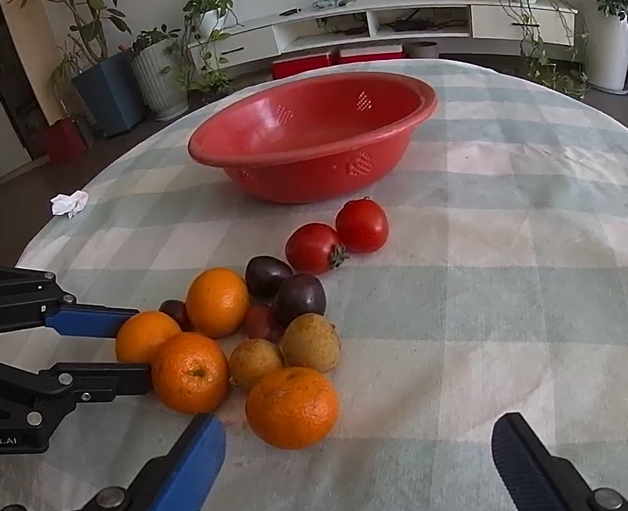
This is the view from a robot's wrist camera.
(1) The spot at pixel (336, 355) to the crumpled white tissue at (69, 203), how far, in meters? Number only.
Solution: 0.389
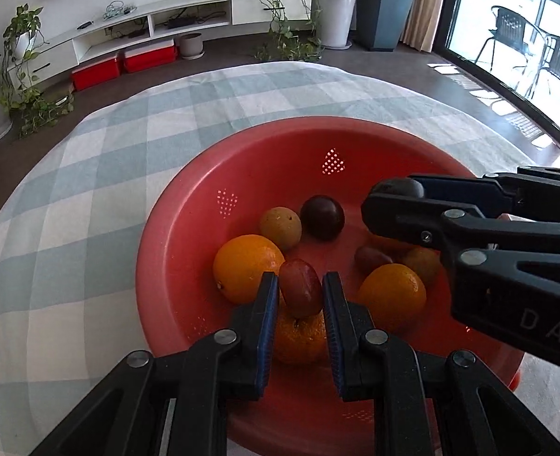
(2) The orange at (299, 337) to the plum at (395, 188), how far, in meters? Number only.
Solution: 0.081
